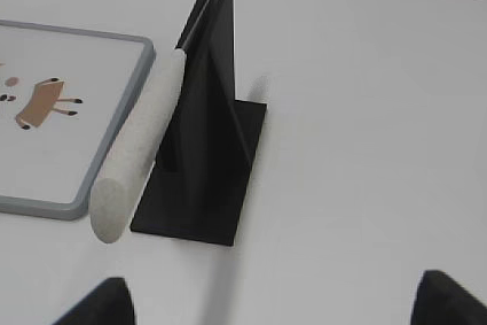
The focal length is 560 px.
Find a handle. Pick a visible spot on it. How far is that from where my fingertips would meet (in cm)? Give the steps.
Where the fingertips would meet: pixel (277, 320), depth: about 12.1 cm
Handle: pixel (126, 167), depth: about 26.3 cm
Ahead = object depth - fingertip depth = 26.3 - 12.1 = 14.2 cm
Right of the fingertips: about -7.2 cm
Down from the fingertips: about -4.2 cm
Distance = sqrt(ahead^2 + right^2 + down^2) = sqrt(14.2^2 + (-7.2)^2 + (-4.2)^2) = 16.5 cm
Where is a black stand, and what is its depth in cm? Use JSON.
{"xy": [193, 198], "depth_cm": 40.3}
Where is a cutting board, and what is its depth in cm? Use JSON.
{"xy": [57, 89], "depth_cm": 50.8}
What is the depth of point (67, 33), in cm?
55.9
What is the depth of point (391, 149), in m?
0.492
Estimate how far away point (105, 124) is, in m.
0.484
